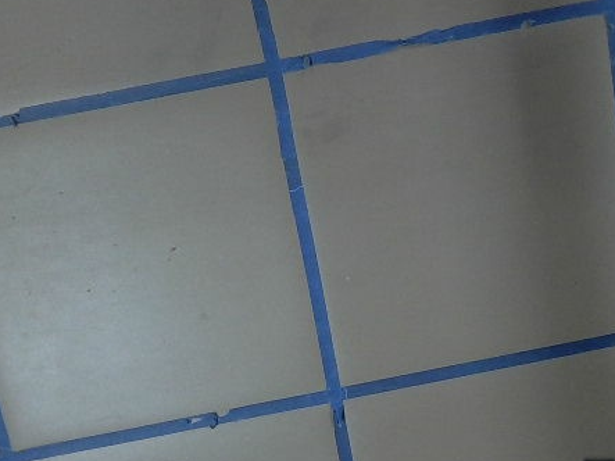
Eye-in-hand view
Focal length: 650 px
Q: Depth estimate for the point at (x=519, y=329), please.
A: 47.6cm
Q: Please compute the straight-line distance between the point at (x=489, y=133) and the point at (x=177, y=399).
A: 29.8cm
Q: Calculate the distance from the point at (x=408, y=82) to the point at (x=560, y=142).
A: 11.7cm
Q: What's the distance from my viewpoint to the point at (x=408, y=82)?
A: 45.2cm
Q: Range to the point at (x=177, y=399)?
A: 47.9cm
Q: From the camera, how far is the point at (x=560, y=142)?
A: 45.8cm
